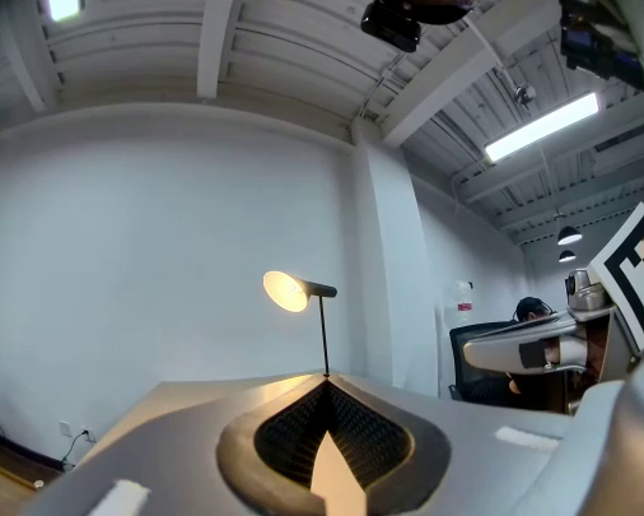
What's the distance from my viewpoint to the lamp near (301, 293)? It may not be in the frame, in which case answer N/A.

Roughly 0.52 meters from the viewpoint.

